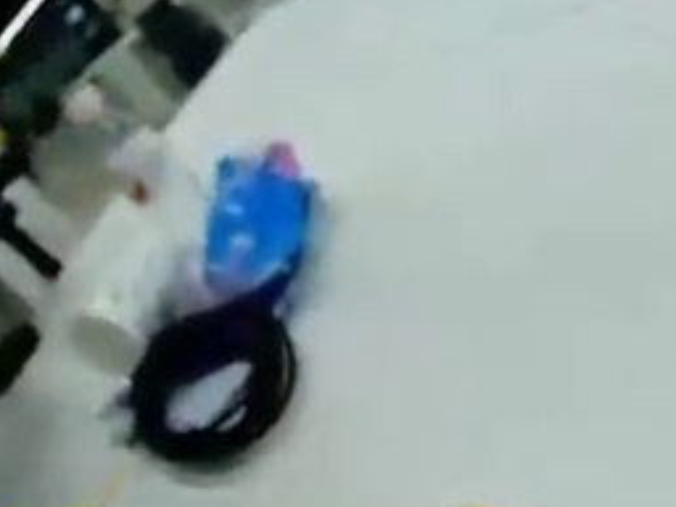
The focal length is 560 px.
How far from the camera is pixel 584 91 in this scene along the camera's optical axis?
344 mm

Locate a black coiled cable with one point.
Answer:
(212,384)

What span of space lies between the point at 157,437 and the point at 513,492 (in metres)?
0.205

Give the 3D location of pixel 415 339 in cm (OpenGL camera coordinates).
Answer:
(4.1, -4.4, -28.7)

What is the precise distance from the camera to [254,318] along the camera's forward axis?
0.339 m

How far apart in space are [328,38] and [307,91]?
0.493 ft

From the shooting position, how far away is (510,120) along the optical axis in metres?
0.371

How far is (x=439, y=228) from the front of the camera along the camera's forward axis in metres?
0.338

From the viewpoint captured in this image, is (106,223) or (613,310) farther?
(106,223)

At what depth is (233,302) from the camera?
0.354m

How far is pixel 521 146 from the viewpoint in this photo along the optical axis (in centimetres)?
34.5

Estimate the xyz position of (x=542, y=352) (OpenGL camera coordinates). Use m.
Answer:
(0.093, -0.043, -0.237)

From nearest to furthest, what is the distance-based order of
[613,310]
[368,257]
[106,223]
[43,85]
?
1. [613,310]
2. [368,257]
3. [106,223]
4. [43,85]

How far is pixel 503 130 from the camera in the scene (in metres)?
0.368

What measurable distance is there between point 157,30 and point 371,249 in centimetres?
368.2

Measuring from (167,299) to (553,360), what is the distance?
0.798 ft

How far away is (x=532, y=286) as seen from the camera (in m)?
0.266

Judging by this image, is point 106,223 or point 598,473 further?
point 106,223
